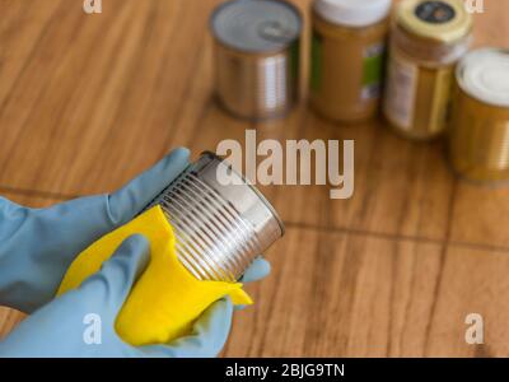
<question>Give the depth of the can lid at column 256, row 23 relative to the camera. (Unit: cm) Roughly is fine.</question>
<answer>125 cm.</answer>
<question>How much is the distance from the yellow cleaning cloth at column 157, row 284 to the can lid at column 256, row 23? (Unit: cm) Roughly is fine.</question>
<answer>36 cm.</answer>
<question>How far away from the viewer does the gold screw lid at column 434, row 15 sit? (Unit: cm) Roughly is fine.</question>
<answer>119 cm.</answer>
